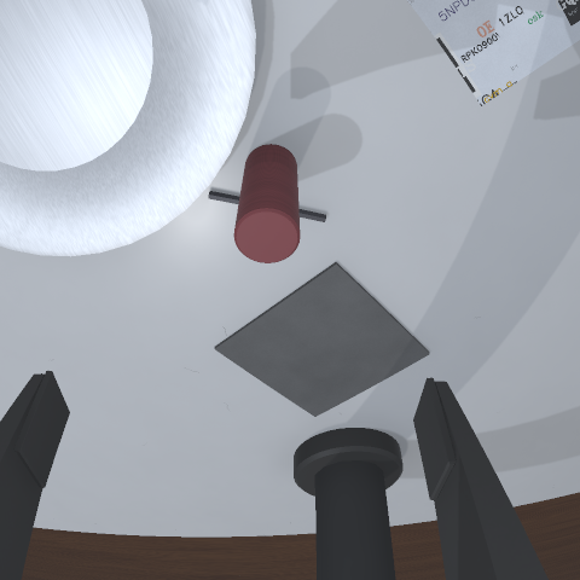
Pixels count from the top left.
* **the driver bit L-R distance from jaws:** Left by 0.011 m.
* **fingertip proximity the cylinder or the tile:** The cylinder.
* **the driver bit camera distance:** 0.242 m.
